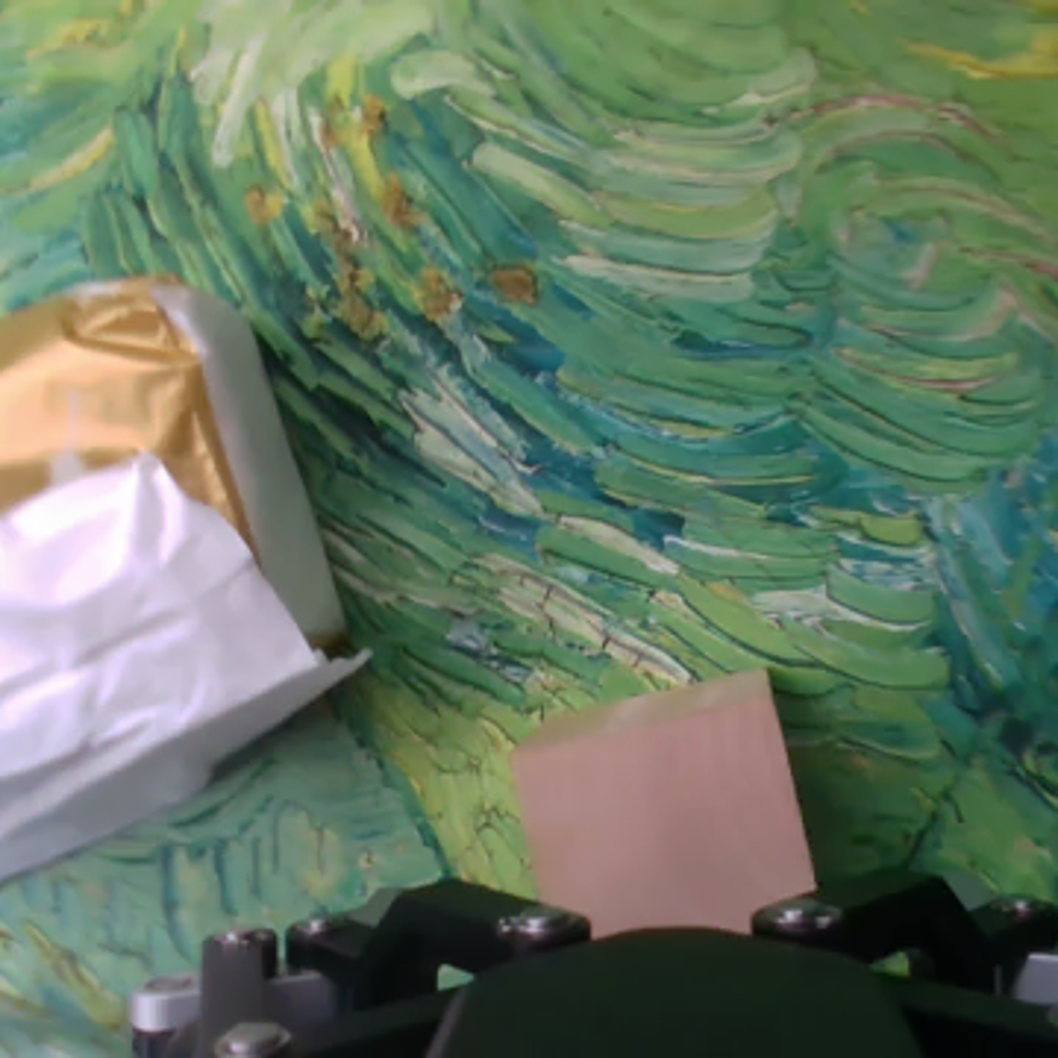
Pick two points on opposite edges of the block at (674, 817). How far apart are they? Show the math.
Actual size: about 5.8 cm
Edge pixels: (531, 850), (792, 791)
Apparent size = sqrt((792 - 531)^2 + (850 - 791)^2) = 268 px
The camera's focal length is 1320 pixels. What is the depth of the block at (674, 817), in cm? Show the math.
Distance = focal length * actual size / apparent size = 1320 * 5.8 / 268 = 28.6 cm
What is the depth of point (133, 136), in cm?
35.9
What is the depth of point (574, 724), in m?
0.32
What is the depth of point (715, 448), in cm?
35.0
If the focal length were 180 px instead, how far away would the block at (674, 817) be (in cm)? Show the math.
Distance = focal length * actual size / apparent size = 180 * 5.8 / 268 = 3.9 cm
